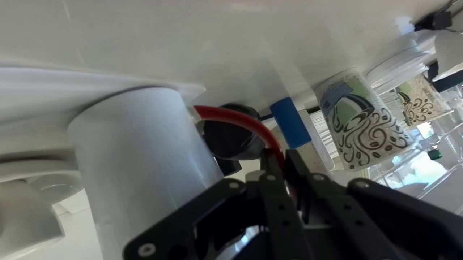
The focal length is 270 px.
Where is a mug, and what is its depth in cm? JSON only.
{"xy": [137, 159], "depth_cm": 14.0}
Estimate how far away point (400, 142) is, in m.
0.293
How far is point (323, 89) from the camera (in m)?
0.336
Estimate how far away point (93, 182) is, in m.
0.144
